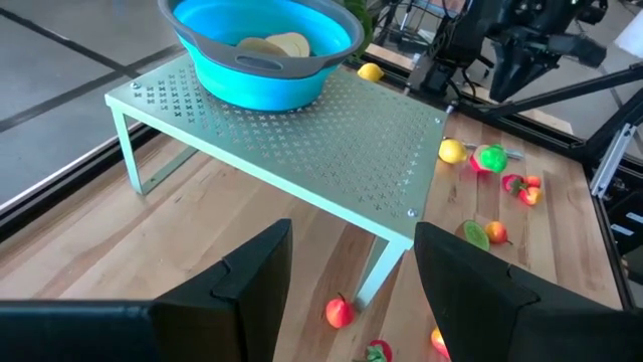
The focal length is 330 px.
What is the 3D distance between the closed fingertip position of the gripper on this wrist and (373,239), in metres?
0.352

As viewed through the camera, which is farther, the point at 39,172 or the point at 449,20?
the point at 39,172

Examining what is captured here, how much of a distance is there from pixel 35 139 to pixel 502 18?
1888 millimetres

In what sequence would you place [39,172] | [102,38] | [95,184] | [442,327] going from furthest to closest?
[102,38], [39,172], [95,184], [442,327]

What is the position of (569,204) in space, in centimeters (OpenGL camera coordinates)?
(45.9, -3.9, -60.2)

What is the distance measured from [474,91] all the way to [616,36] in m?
4.287

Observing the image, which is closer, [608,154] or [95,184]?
[95,184]

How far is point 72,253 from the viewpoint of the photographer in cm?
35.0

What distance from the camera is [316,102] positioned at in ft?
1.234

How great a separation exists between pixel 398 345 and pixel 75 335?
0.379 meters

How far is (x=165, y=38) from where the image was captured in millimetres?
2329

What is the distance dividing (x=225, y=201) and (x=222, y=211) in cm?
1.7

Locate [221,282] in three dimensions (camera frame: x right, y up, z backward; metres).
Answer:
(-0.021, -0.020, -0.065)

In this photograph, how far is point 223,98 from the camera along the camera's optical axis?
1.046 ft

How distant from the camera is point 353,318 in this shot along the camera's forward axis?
356 mm

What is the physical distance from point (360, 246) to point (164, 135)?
0.340 meters

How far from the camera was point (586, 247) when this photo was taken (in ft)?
1.749

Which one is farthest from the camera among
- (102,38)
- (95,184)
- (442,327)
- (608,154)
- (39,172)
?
(102,38)

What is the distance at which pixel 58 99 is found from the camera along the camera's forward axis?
66.64 inches

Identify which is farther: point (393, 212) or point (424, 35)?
point (424, 35)

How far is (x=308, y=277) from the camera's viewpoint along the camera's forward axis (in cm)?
39.3

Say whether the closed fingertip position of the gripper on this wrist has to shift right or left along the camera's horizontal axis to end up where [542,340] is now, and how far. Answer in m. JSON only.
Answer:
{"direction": "right", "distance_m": 0.026}

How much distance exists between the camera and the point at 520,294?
6.1 cm

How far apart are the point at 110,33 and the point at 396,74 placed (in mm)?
2316

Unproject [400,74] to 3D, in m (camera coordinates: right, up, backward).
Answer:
(0.187, 0.265, -0.791)

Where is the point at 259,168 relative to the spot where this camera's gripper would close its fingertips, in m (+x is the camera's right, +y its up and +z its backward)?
(-0.066, 0.033, -0.178)

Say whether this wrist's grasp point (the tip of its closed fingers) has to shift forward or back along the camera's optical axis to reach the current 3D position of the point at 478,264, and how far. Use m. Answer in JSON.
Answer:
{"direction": "back", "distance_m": 0.036}
